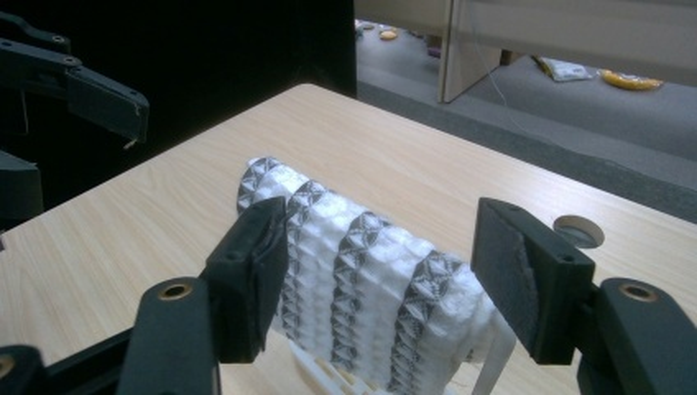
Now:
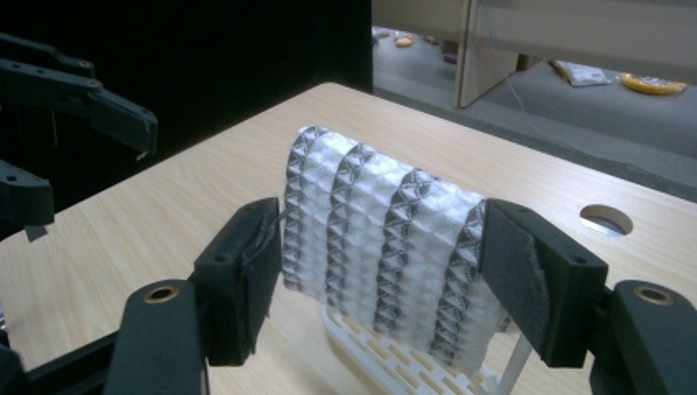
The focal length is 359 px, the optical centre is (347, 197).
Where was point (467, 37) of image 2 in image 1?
[450, 32]
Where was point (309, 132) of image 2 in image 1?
[259, 165]
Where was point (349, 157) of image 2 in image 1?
[297, 195]
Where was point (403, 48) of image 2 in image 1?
[387, 41]
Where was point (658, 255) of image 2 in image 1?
[627, 269]
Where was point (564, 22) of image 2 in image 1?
[546, 18]
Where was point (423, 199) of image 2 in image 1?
[370, 249]
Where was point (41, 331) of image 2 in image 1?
out of view
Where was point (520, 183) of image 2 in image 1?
[495, 192]
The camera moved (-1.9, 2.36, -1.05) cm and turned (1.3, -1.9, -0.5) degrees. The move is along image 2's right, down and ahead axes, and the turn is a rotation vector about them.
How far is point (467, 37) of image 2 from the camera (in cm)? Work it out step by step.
In image 1: (450, 32)
Lens distortion: small
Corrected for the turn = (450, 32) rotated by (-1.3, 1.9, 0.5) degrees = (463, 41)
Disparity in x = 463 − 467 = -4 px, too small to triangulate
Depth by eye ≈ 157.5 cm
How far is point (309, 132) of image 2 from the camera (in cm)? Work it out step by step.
In image 1: (259, 165)
Lens distortion: small
Corrected for the turn = (259, 165) rotated by (-1.3, 1.9, 0.5) degrees = (272, 173)
Disparity in y = 173 − 132 = 41 px
Pixels from centre = 173 − 197 = -24 px
Depth = (focal length × move down − pixels from centre × move ahead) / disparity = (359 × 2.36 − (-24) × (-1.05)) / 41 = (847.24 − 25.2) / 41 = 822.04 / 41 = 20.0 cm
